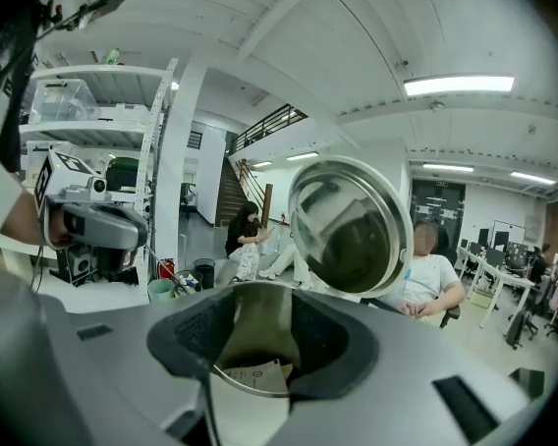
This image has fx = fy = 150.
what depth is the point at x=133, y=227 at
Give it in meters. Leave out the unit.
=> 0.11
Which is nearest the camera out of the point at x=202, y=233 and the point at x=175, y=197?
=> point at x=175, y=197
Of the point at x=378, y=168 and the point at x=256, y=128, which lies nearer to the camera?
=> point at x=378, y=168
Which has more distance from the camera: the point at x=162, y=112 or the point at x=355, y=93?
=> point at x=355, y=93
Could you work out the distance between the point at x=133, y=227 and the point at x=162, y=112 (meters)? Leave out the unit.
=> 1.69
